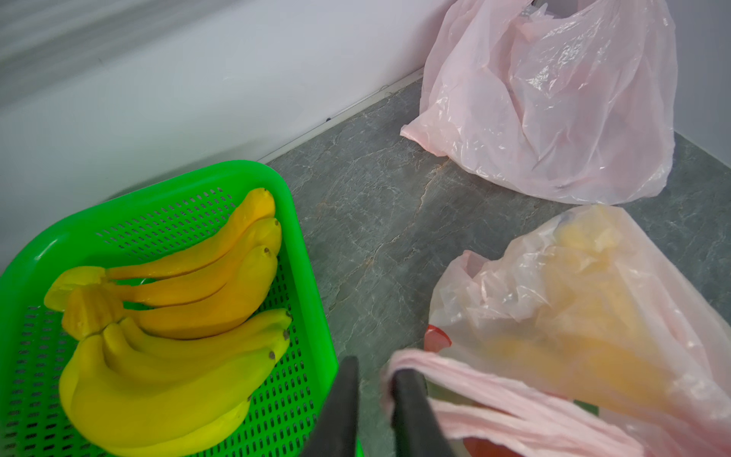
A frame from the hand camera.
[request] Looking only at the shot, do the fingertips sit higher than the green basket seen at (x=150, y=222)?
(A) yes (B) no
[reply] B
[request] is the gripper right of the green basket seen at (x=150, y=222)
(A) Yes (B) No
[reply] A
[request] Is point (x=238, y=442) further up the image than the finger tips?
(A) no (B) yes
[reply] A
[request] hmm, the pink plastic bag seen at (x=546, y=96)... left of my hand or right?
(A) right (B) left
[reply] A
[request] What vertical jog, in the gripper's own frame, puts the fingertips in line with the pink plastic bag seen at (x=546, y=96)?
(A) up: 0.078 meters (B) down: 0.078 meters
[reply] A
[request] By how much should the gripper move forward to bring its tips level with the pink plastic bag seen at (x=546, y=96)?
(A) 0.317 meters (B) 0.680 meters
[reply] A
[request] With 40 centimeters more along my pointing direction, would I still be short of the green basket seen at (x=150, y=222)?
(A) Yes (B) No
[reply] B
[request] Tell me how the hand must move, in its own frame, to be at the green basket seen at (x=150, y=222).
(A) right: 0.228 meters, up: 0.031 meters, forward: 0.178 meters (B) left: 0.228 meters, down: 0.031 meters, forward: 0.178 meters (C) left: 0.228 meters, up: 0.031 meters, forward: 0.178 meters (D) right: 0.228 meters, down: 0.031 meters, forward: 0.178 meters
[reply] B
